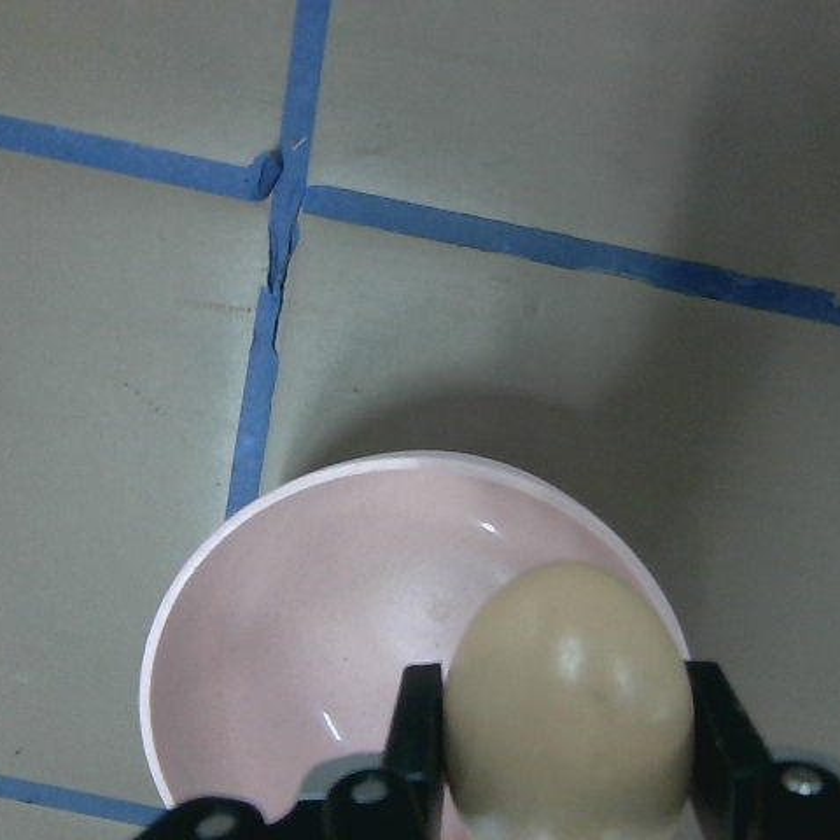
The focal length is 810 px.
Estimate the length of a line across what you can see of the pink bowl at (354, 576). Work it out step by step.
True size ≈ 13.2 cm
Opposite edges: (140, 706), (602, 523)
Apparent size = √((602 − 140)² + (706 − 523)²) = 497 px
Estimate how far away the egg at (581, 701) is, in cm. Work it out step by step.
True size ≈ 4.1 cm
Opposite edges: (445, 701), (692, 701)
Apparent size = 692 − 445 = 247 px
Depth = focal length × true size ÷ apparent size = 810 × 4.1 ÷ 247 = 13.4 cm
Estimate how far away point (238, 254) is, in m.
0.258
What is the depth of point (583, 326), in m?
0.262
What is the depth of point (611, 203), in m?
0.253
